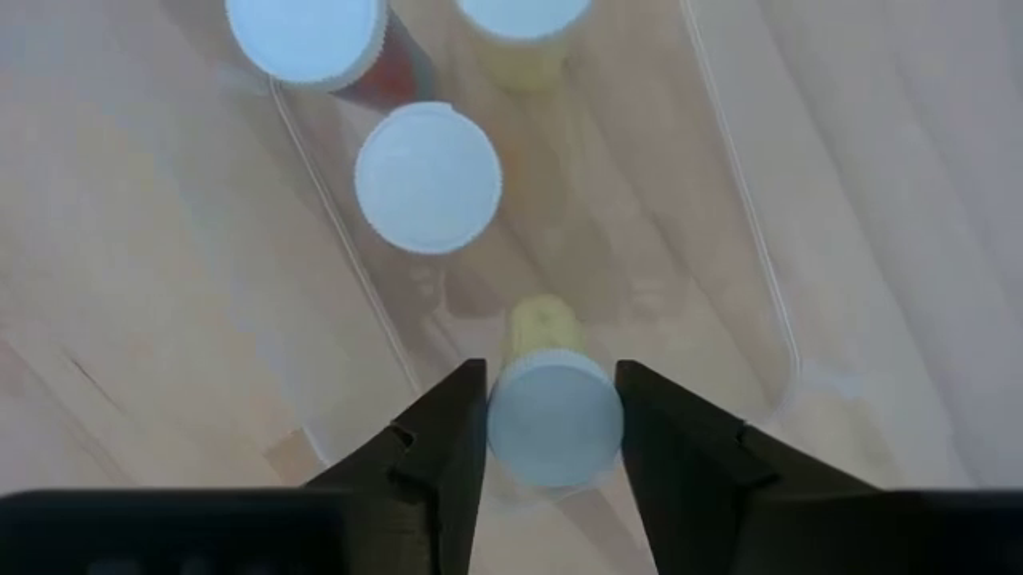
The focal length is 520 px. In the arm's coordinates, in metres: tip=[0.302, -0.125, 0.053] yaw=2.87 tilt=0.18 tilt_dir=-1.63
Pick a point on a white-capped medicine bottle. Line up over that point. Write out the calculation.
White-capped medicine bottle: at (550, 419)
Where the gripper would land: (557, 378)
Error right in the image ≈ -0.001 m
Error up in the image ≈ -0.003 m
Image right, in the arm's axes = (cos(yaw), sin(yaw)) = (cos(2.87), sin(2.87)) = (-0.963, 0.268)
Image up, in the arm's axes = (-sin(yaw), cos(yaw)) = (-0.268, -0.963)
Move = error right · image right + error up · image up = -0.001 · (-0.963, 0.268) + (-0.003) · (-0.268, -0.963) = (0.002, 0.003) m
New position = tip + move = (0.302, -0.125) + (0.002, 0.003) = (0.304, -0.122) m
Length of the move = √(0.002² + 0.003²) = 0.004 m
Lined up to begin with (within 0.02 m)? 0.004 < 0.02, so yes
